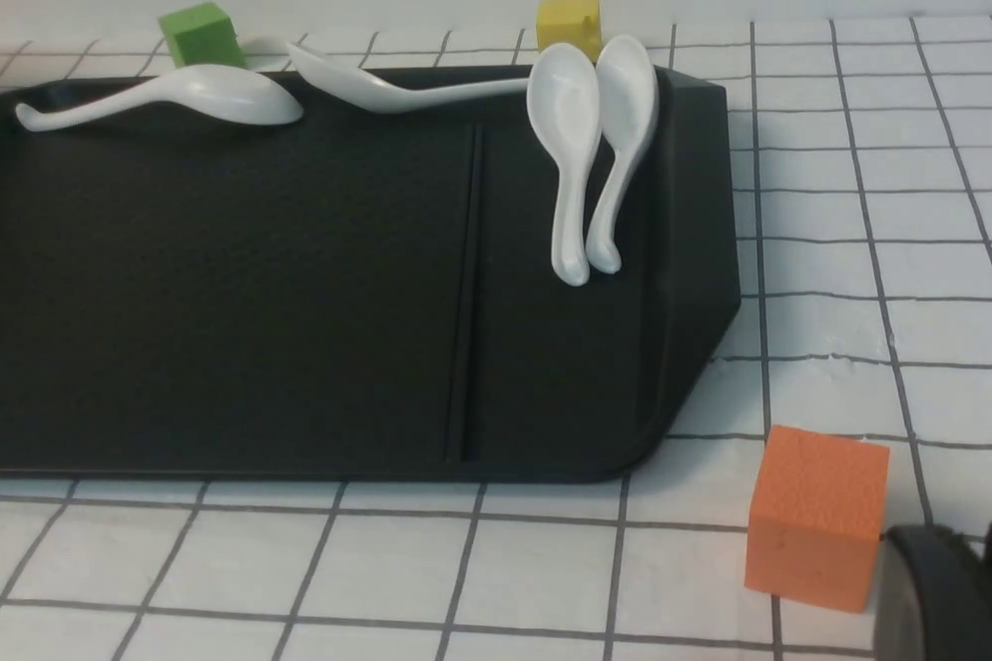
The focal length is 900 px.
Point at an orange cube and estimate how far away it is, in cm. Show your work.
Location: (823, 472)
Edges: (799, 600), (832, 436)
Size in pixels = sqrt((832 - 799)**2 + (600 - 436)**2) = 167 px
True size ~ 4.7 cm
Distance from the camera = focal length * true size / size in pixels = 900 * 4.7 / 167 = 25.3 cm
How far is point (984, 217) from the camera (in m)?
0.391
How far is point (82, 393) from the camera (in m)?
0.344
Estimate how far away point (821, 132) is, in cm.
45.1
